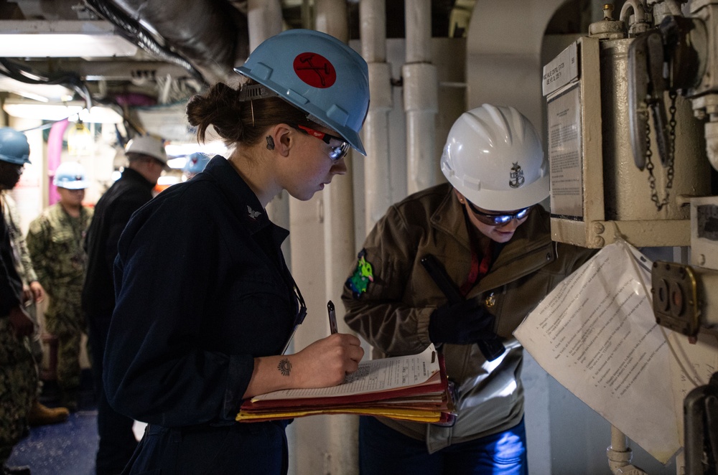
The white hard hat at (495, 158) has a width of 0.24 m.
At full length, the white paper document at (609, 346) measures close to 0.31 m.
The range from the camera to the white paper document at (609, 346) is 1.26 m.
